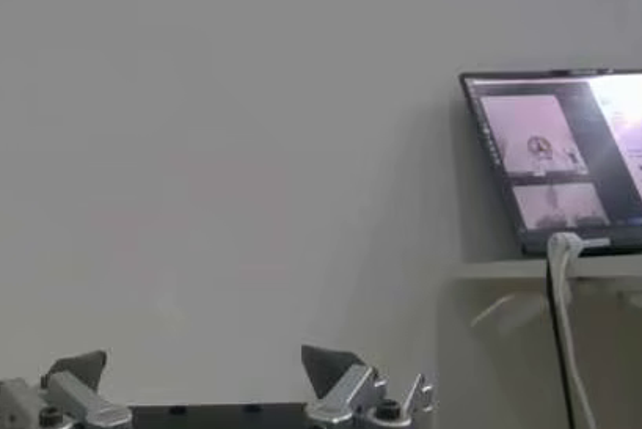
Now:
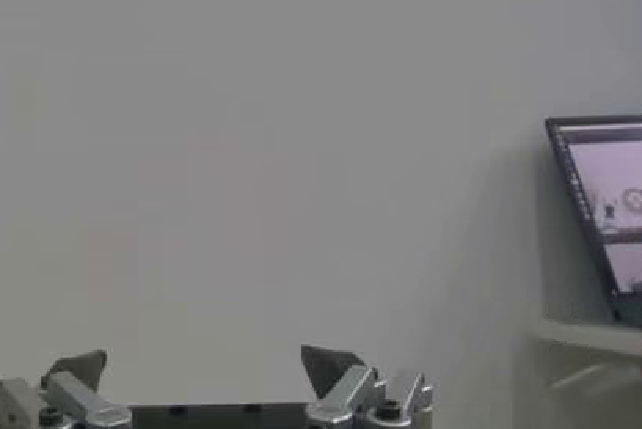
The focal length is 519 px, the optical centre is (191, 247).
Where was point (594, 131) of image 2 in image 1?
[501, 85]
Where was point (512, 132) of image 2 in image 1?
[430, 86]
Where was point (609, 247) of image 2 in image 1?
[517, 189]
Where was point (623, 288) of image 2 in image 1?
[530, 226]
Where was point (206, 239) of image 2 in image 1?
[137, 187]
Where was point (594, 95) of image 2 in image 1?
[502, 52]
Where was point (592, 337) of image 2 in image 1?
[502, 268]
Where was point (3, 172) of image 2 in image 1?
out of view
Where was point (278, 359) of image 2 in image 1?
[211, 305]
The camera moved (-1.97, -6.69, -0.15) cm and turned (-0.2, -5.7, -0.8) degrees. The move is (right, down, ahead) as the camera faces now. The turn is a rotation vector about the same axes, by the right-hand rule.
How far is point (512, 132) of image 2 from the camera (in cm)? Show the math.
Match in image 1: (430, 86)
Lens distortion: small
With the camera's turn undone = (430, 86) rotated by (0.2, 5.7, 0.8) degrees = (499, 79)
Parallax in y = 79 - 132 = -53 px
Pixels from centre = 79 - 247 = -168 px
Depth = (focal length × move down - pixels from centre × move ahead) / parallax = (519 × (-6.69) - (-168) × (-0.15)) / (-53) = (-3472.11 - 25.2) / (-53) = -3497.31 / (-53) = 66.0 cm
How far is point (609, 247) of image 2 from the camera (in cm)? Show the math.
Match in image 1: (517, 189)
Lens distortion: too large to triangulate
Depth ≈ 58.1 cm
